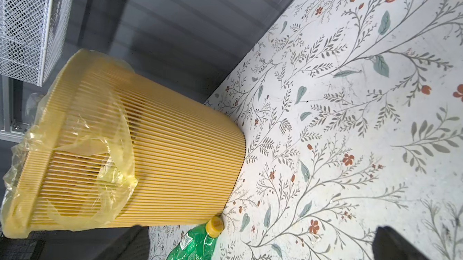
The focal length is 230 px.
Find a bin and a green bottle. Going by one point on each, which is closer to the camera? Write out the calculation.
Bin: pixel (127, 155), depth ≈ 31.9 cm
Green bottle: pixel (189, 256), depth ≈ 44.4 cm
Compare the depths: 31.9 < 44.4
Closer to the camera: bin
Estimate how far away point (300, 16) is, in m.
0.446
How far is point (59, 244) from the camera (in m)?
0.683
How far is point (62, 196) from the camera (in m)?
0.298
